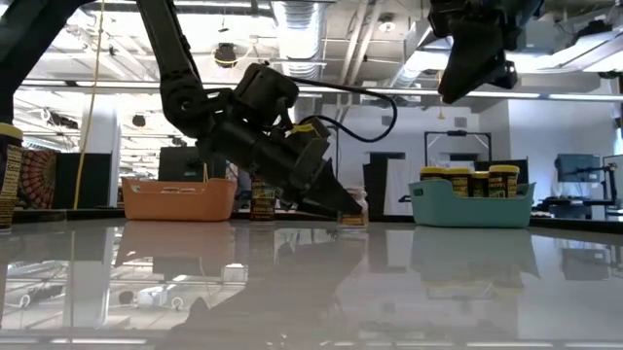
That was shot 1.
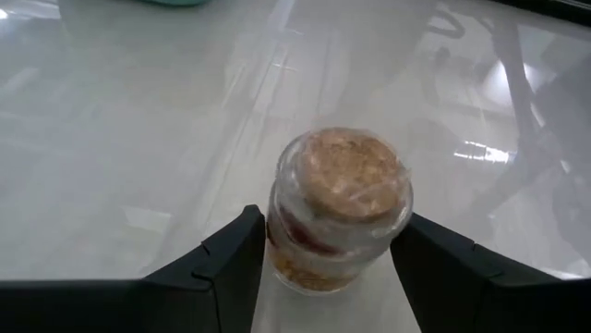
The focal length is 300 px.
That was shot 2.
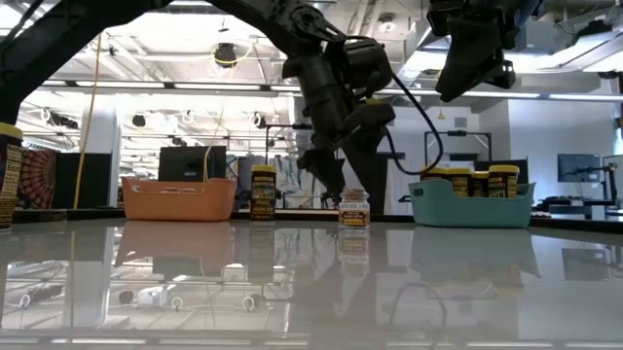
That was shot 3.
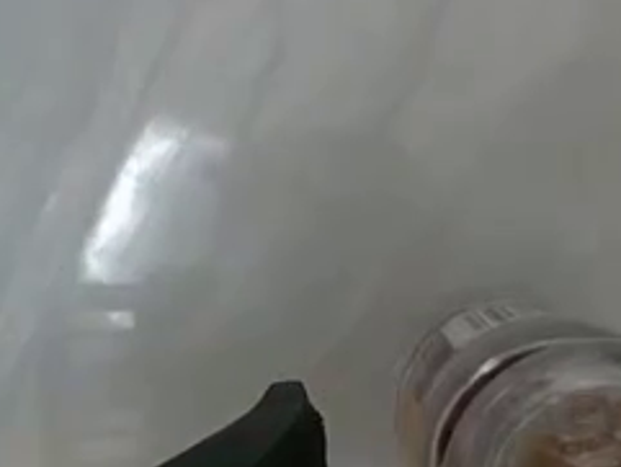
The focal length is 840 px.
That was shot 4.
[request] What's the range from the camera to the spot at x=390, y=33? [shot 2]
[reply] Approximately 10.2 inches
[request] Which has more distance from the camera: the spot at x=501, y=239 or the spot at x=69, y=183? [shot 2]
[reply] The spot at x=501, y=239
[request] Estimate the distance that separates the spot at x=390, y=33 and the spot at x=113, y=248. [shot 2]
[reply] Approximately 10.1 inches
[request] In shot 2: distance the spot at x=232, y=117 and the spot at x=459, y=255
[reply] Approximately 4.9 inches
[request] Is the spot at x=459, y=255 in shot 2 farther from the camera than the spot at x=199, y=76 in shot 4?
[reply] Nope
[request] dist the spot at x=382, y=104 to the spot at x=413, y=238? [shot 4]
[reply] Approximately 0.9 inches
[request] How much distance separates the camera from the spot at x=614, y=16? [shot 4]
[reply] Approximately 5.5 inches
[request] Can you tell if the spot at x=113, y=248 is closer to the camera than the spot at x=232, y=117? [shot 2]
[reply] Yep
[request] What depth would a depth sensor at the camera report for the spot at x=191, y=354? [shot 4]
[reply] Approximately 5.5 inches
